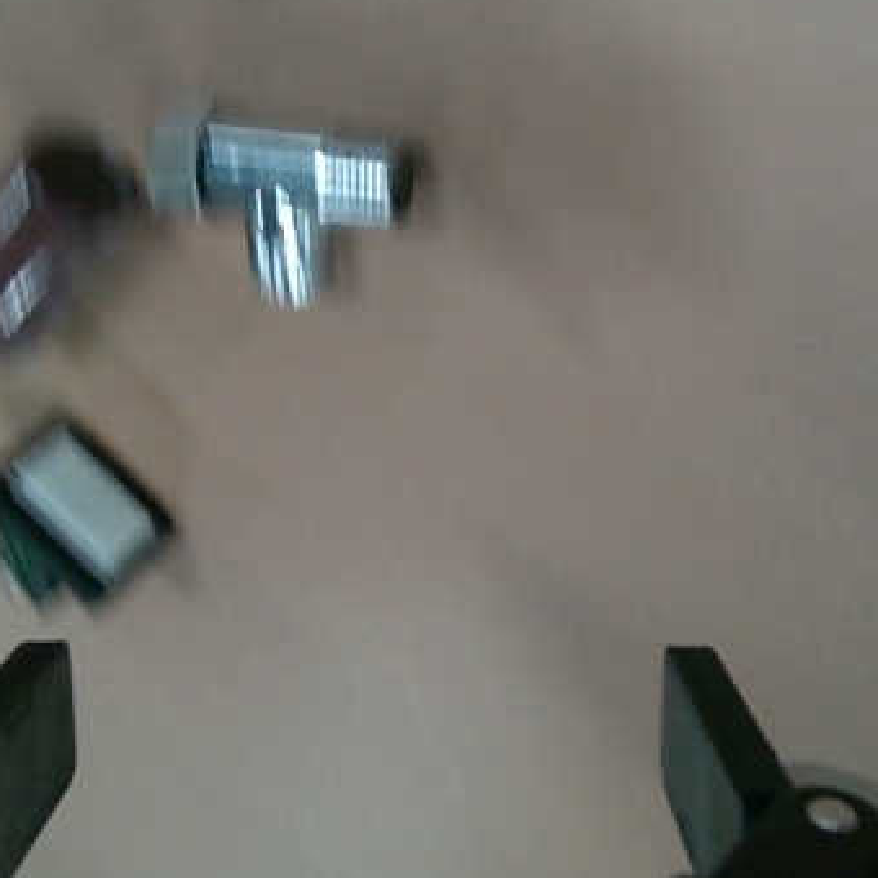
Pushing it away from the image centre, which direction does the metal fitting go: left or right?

Left

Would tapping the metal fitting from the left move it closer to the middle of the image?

Yes

